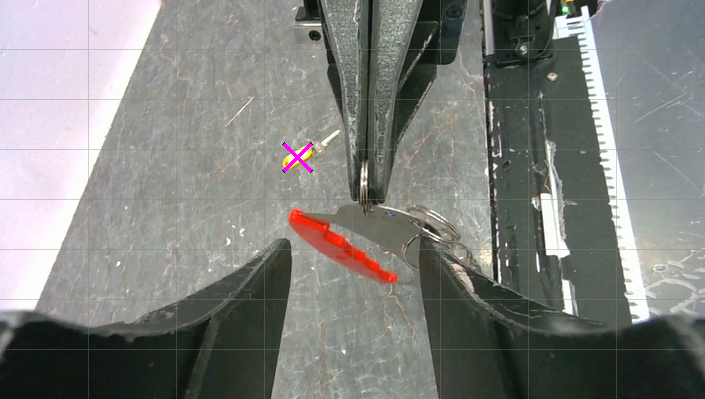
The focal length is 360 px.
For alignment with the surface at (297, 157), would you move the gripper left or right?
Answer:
left
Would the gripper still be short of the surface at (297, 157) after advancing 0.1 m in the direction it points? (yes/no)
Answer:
yes
